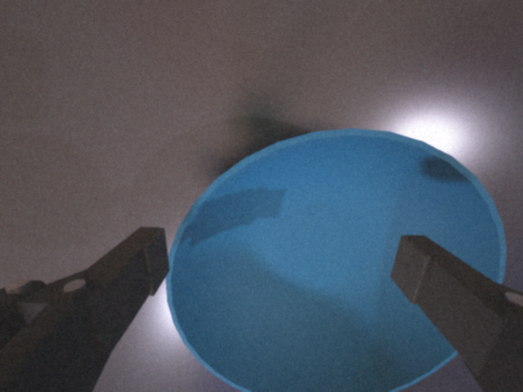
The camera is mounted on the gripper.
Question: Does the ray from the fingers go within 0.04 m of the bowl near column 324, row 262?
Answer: Nope.

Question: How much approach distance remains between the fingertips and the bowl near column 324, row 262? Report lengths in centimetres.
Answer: 6.7 cm.

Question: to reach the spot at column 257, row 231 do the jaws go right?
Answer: Nope.

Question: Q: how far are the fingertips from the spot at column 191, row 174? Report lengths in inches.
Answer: 3.7 in.

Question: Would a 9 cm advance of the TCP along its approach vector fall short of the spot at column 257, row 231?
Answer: Nope.

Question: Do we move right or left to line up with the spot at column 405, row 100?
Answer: Right.

